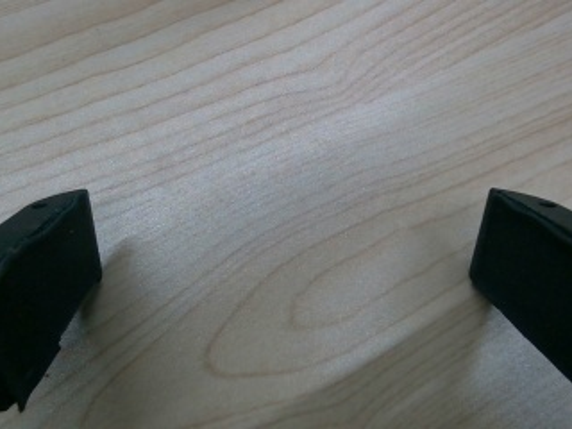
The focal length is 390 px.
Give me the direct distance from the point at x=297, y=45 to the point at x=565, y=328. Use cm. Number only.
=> 10.7
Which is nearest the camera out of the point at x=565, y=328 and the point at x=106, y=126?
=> point at x=565, y=328
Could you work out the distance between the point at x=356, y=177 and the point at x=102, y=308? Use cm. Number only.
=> 7.7
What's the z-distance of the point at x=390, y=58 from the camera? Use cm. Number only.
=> 13.2
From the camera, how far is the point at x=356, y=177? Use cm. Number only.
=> 11.4
